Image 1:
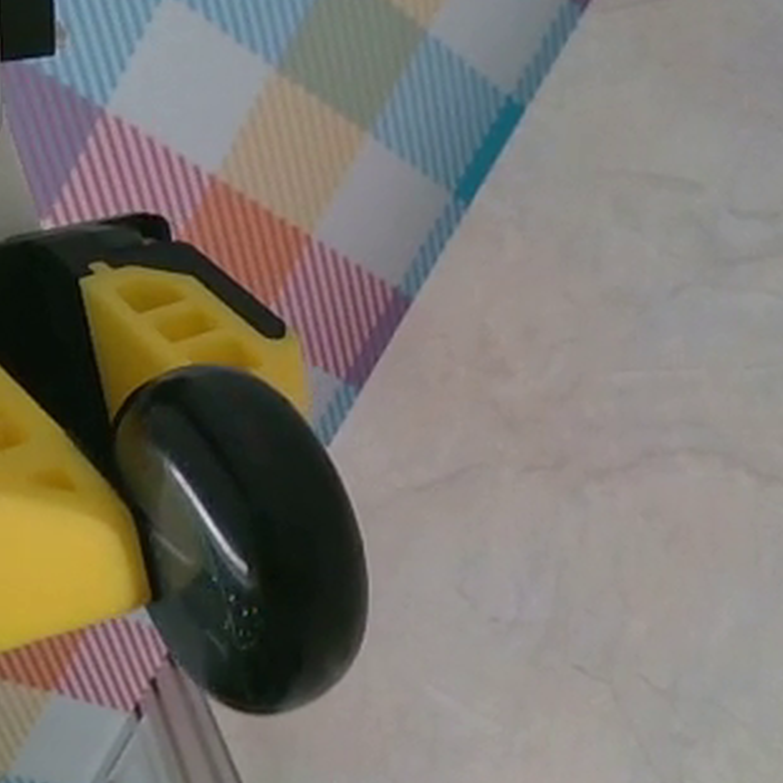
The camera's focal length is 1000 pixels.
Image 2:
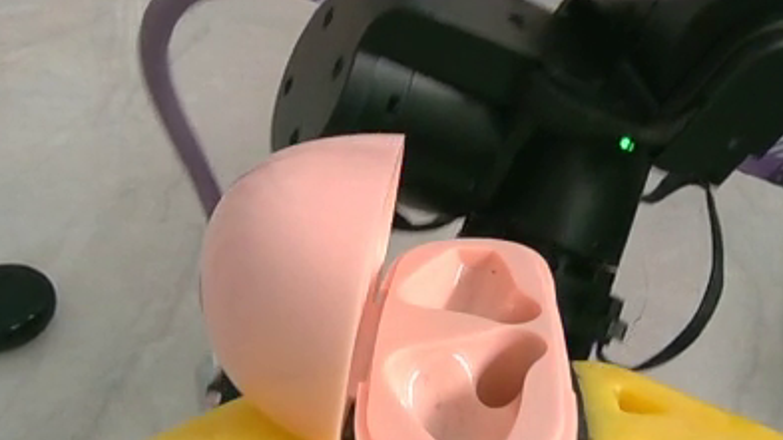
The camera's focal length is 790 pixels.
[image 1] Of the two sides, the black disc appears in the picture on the left.
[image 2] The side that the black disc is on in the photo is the left.
